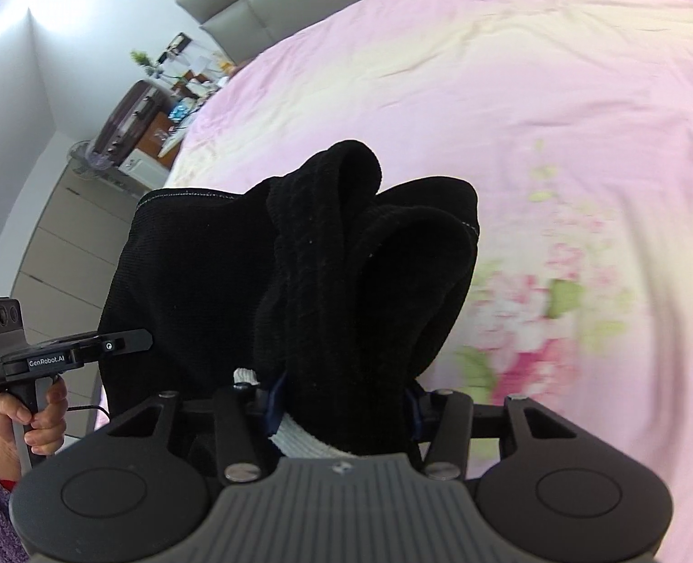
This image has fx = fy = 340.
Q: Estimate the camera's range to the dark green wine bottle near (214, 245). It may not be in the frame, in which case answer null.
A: null
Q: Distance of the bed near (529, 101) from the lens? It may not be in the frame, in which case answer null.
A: 0.32 meters
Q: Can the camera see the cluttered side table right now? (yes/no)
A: Yes
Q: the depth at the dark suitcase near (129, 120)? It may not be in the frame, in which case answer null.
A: 1.51 meters
